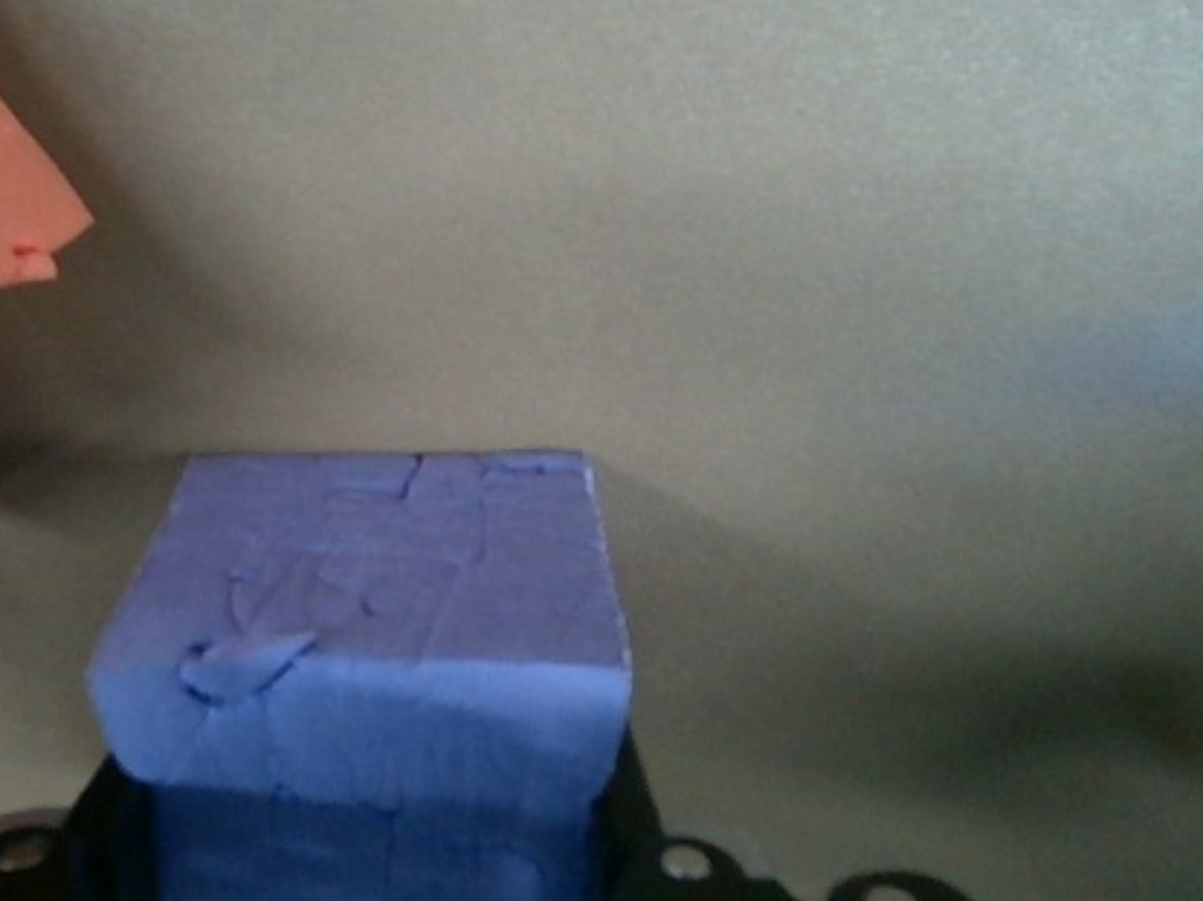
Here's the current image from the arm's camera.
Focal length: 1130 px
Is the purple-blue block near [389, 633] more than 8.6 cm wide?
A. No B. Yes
A
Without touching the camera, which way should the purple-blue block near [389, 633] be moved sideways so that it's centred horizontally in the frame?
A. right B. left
A
